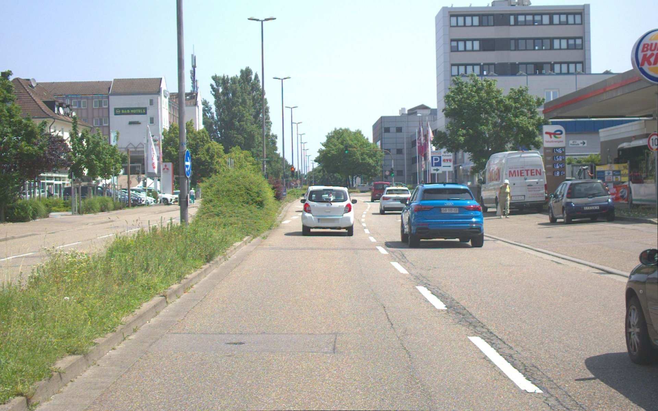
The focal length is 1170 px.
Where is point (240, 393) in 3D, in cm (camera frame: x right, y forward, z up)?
(-65, 876, -142)

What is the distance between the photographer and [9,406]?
24.2 feet

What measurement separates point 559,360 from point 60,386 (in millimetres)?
4556

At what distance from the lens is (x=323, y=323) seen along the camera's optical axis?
13274mm

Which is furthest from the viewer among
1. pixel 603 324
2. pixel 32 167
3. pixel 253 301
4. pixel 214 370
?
pixel 32 167

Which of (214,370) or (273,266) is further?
(273,266)

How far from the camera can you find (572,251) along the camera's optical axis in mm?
26930

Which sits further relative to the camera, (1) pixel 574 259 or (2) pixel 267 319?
(1) pixel 574 259

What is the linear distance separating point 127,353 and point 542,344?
4.11m

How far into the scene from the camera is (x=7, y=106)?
5394cm

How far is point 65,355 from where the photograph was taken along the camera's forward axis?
9471mm

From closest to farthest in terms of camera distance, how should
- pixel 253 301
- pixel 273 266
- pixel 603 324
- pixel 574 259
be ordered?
pixel 603 324, pixel 253 301, pixel 273 266, pixel 574 259

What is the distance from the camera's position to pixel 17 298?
11308 millimetres

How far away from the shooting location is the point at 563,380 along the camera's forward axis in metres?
9.56

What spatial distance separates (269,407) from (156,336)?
4.03 metres

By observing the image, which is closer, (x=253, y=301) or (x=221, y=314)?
(x=221, y=314)

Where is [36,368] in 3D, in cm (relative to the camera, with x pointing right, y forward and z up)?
(-211, 854, -121)

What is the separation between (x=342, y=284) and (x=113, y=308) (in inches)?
269

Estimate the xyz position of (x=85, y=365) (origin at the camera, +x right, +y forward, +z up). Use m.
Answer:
(-1.90, 9.25, -1.28)

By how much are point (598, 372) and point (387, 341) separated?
2450 mm

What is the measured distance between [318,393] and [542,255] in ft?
59.6

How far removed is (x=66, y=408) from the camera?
321 inches

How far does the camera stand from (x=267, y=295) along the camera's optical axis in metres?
16.9
